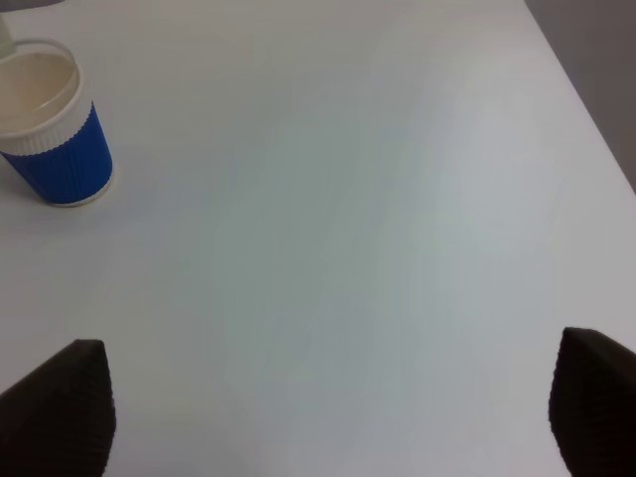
Which sits further from the lens, the spot at pixel [306, 58] or the spot at pixel [199, 215]?
(A) the spot at pixel [199, 215] (B) the spot at pixel [306, 58]
=> B
Are the camera and the spot at pixel [342, 429] separated by more than 60cm?
(A) No (B) Yes
=> A
Estimate depth: the spot at pixel [398, 239].
(A) 42cm (B) 77cm
=> A
Seen from the camera, which is farther off, the spot at pixel [147, 365] or the spot at pixel [217, 104]?
(A) the spot at pixel [217, 104] (B) the spot at pixel [147, 365]
=> A
Please compute the straight-line distance between the spot at pixel [306, 58] and the spot at pixel [398, 239].
(A) 34cm (B) 22cm
=> B
Measure the straight-line distance from the spot at pixel [147, 365] to the spot at pixel [342, 429].
(A) 4cm (B) 7cm (C) 13cm (D) 23cm
=> C
What distance is the spot at pixel [265, 158] from the camera at?
(A) 211cm (B) 47cm (C) 445cm (D) 100cm
=> B
